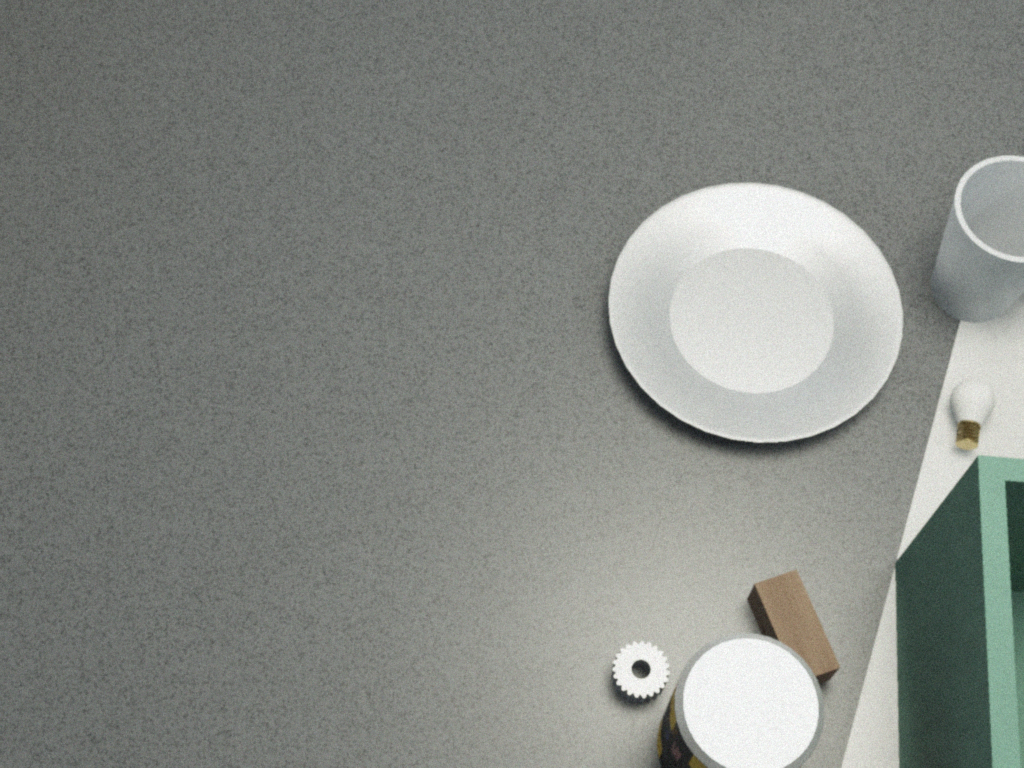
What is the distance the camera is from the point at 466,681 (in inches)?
32.26

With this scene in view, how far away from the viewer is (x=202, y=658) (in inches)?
32.52

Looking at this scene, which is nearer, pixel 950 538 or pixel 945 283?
pixel 950 538

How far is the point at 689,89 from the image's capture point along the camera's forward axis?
3.259 ft

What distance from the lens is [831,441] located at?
0.88 meters

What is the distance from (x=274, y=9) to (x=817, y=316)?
444 millimetres

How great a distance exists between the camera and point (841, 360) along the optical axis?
35.23 inches

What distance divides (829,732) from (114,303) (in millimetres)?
516

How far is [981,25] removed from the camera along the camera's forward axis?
1.01 m

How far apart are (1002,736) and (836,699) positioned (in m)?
0.18

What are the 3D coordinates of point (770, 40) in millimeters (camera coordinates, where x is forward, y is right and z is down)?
(1011, 183, -243)

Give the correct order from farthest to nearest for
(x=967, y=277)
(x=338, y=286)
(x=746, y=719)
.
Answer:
(x=338, y=286)
(x=967, y=277)
(x=746, y=719)

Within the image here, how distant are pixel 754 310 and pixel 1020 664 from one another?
0.875 ft

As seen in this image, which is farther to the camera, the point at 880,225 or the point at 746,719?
the point at 880,225

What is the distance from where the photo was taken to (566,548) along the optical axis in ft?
2.80

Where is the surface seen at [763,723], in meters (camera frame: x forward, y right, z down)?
(0.699, 0.123, 0.166)

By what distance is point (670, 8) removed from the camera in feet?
3.36
